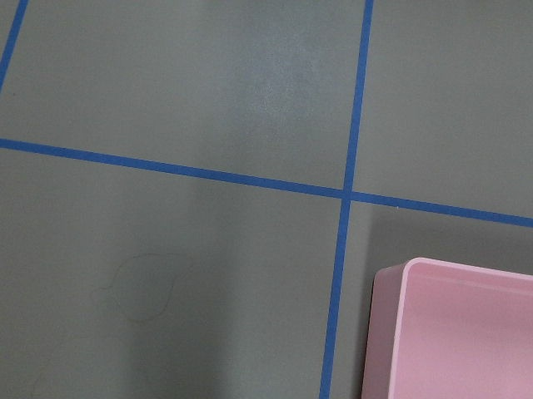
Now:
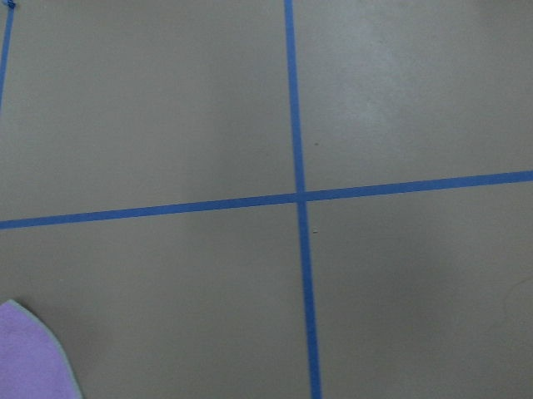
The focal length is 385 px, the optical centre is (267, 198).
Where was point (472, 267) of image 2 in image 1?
[105, 234]
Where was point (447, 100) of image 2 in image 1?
[141, 86]
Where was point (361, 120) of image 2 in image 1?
[62, 84]
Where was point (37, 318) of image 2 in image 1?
out of view
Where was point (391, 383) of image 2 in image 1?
[3, 319]
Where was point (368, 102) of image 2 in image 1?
[74, 69]
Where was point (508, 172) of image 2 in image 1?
[165, 162]
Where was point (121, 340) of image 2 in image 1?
out of view
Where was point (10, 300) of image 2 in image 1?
out of view
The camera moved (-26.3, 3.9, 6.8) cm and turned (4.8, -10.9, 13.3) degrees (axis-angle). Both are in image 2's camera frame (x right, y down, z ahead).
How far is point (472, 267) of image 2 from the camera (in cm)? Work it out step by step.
In image 1: (105, 234)
Lens distortion: small
With the camera's turn undone = (105, 234) rotated by (-4.8, 10.9, -13.3) degrees = (199, 290)
Shift in x = 199 - 472 = -273 px
Pixels from centre = 199 - 267 = -68 px
Depth = (focal length * move right - pixels from centre * move ahead) / shift = (385 * (-26.3) - (-68) * 6.8) / (-273) = (-10125.5 - (-462.4)) / (-273) = -9663.1 / (-273) = 35.4 cm
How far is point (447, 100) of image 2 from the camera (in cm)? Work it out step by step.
In image 1: (141, 86)
Lens distortion: small
With the camera's turn undone = (141, 86) rotated by (-4.8, 10.9, -13.3) degrees = (202, 146)
Shift in x = 202 - 447 = -245 px
Pixels from centre = 202 - 267 = -65 px
Depth = (focal length * move right - pixels from centre * move ahead) / shift = (385 * (-26.3) - (-65) * 6.8) / (-245) = (-10125.5 - (-442)) / (-245) = -9683.5 / (-245) = 39.5 cm
